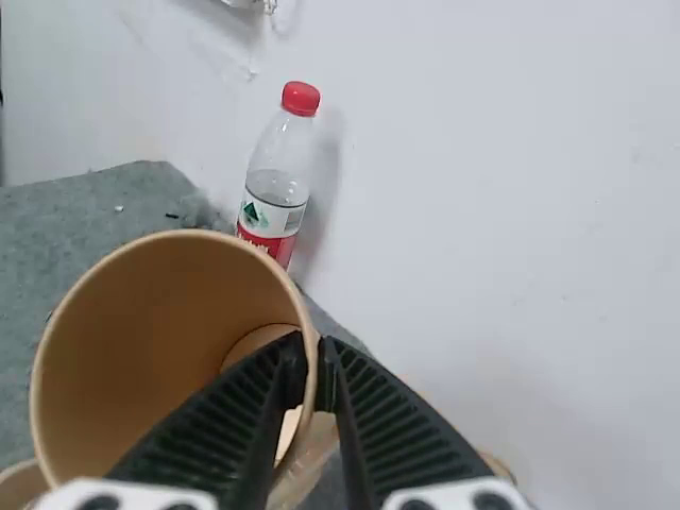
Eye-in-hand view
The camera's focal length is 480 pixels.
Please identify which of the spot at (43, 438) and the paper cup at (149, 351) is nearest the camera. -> The spot at (43, 438).
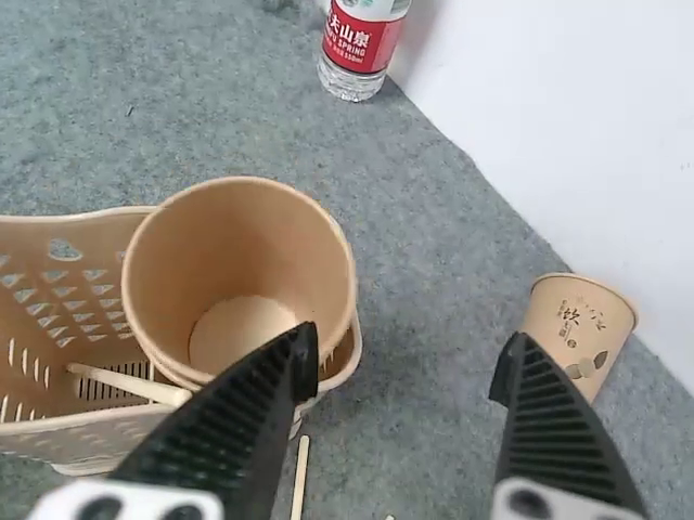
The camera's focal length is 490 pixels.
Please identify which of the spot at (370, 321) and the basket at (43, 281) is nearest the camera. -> The basket at (43, 281).
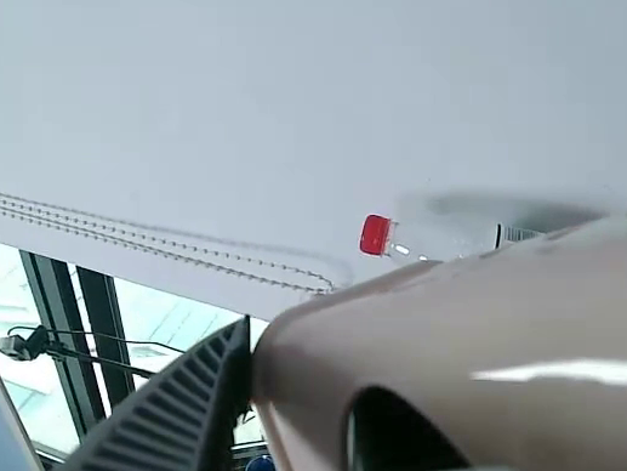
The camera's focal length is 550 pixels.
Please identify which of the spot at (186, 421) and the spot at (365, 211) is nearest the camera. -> The spot at (186, 421).
